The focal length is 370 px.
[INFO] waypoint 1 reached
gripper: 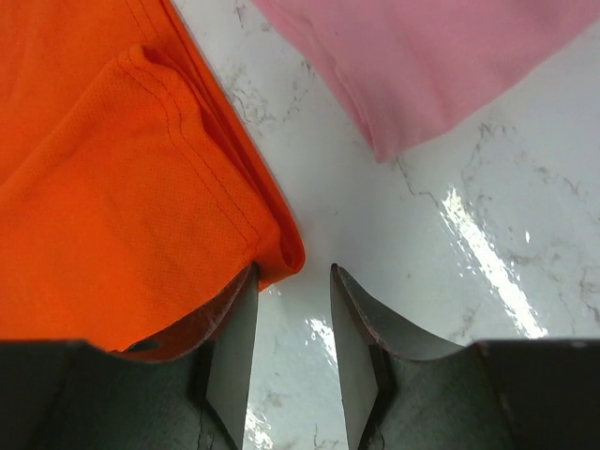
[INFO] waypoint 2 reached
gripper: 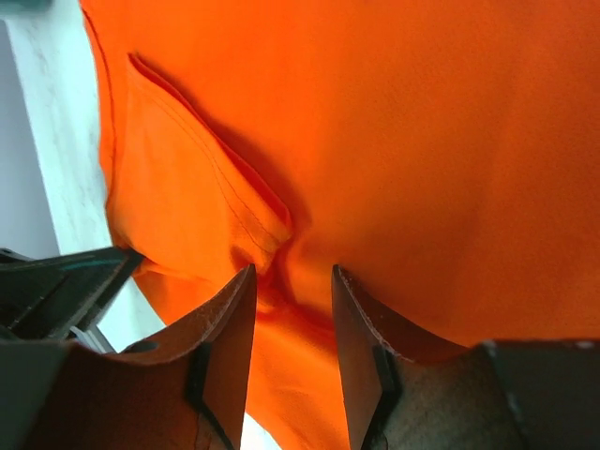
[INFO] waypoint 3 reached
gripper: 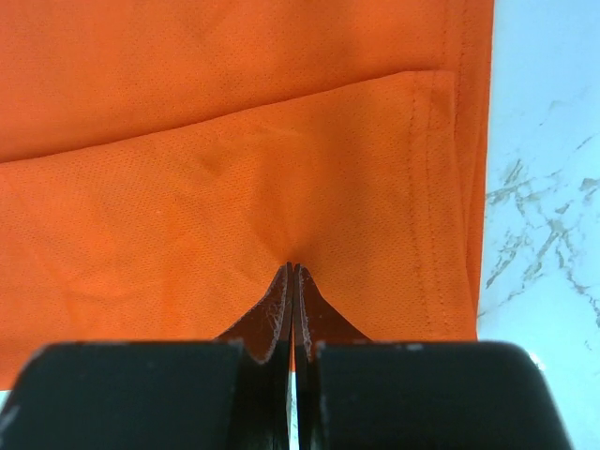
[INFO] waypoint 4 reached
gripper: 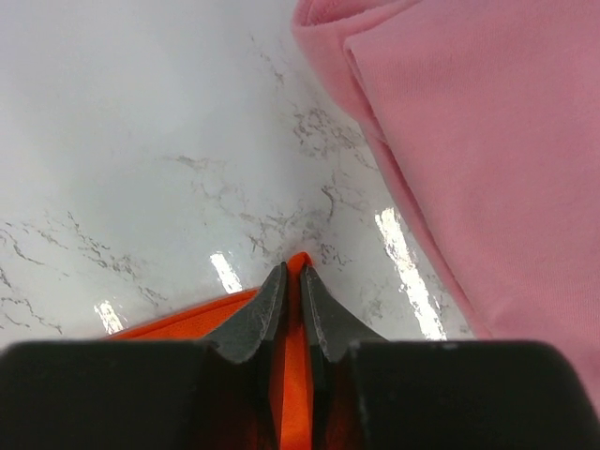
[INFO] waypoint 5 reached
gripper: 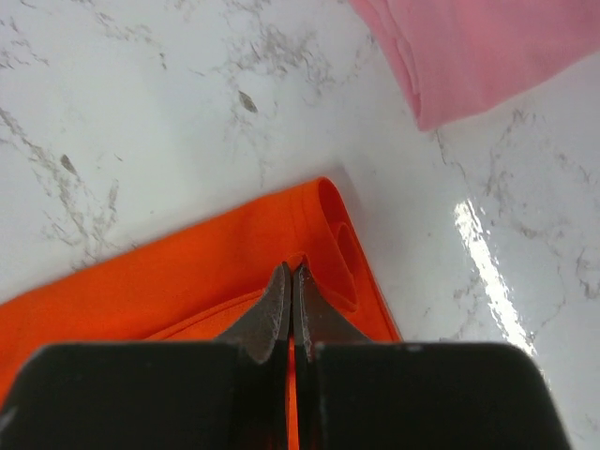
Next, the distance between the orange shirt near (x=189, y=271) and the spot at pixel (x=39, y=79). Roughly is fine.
Roughly 154 mm.
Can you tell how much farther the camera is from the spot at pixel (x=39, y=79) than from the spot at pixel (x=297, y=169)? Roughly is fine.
Roughly 43 mm.
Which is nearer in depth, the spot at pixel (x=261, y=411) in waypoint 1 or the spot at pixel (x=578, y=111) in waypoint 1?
The spot at pixel (x=578, y=111) in waypoint 1.
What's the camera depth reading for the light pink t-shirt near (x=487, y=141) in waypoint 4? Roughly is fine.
Roughly 113 mm.
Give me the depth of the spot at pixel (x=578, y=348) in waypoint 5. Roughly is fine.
Roughly 154 mm.
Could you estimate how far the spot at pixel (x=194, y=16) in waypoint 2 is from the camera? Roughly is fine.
Roughly 170 mm.
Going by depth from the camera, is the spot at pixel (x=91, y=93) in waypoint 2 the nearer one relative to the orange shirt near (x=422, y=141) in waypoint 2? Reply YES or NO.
NO.
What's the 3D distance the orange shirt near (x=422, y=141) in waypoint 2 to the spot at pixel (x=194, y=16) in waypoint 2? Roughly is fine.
Roughly 127 mm.
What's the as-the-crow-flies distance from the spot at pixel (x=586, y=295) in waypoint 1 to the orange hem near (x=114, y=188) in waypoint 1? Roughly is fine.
Roughly 199 mm.
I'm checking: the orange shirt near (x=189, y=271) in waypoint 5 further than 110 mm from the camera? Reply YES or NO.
YES.
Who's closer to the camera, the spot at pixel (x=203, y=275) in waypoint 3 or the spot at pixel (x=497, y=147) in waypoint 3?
The spot at pixel (x=497, y=147) in waypoint 3.
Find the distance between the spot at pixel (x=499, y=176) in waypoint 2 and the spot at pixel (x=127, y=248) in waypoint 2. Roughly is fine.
Roughly 249 mm.
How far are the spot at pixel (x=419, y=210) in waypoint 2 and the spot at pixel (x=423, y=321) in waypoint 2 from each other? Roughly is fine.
Roughly 39 mm.
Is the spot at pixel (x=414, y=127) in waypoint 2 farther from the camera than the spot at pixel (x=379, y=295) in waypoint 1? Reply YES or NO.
NO.
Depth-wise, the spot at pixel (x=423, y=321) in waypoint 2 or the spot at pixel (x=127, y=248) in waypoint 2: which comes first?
The spot at pixel (x=423, y=321) in waypoint 2.
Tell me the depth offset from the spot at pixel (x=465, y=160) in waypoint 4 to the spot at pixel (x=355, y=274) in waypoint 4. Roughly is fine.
Roughly 37 mm.
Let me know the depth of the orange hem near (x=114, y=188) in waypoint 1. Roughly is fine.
Roughly 172 mm.
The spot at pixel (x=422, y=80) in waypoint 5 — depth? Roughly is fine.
Roughly 135 mm.
